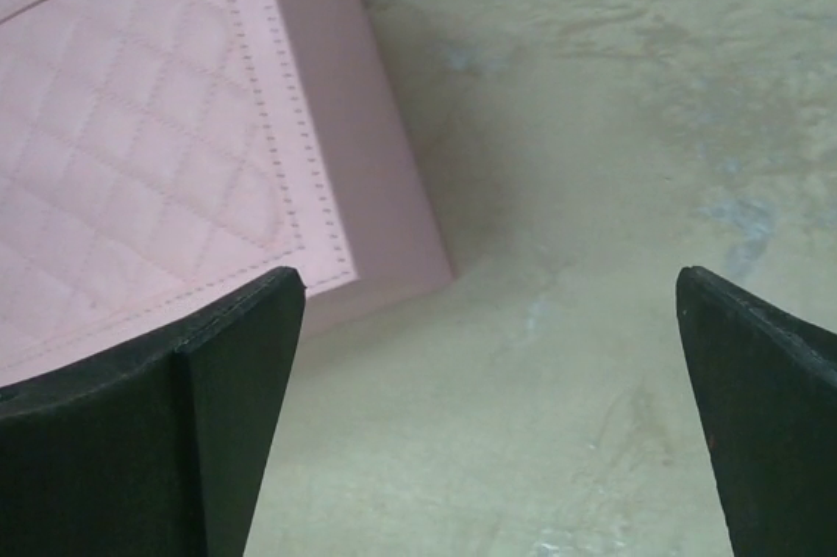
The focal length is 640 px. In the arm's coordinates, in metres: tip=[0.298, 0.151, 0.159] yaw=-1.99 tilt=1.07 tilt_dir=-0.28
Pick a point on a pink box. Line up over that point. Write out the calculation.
Pink box: pixel (133, 144)
Spot straight below the gripper: (573, 297)
Gap right in the picture ≈ -0.147 m
Gap up in the picture ≈ 0.055 m
Picture right, in the arm's axes = (cos(yaw), sin(yaw)) = (cos(-1.99), sin(-1.99)) = (-0.407, -0.913)
Picture up, in the arm's axes = (-sin(yaw), cos(yaw)) = (0.913, -0.407)
Move = gap right * picture right + gap up * picture up = -0.147 * (-0.407, -0.913) + 0.055 * (0.913, -0.407) = (0.110, 0.112) m
New position = tip + move = (0.298, 0.151) + (0.110, 0.112) = (0.408, 0.263) m
Distance to move = sqrt(0.110^2 + 0.112^2) = 0.157 m
Lined up to begin with (within 0.02 m)? 0.157 >= 0.02, so no
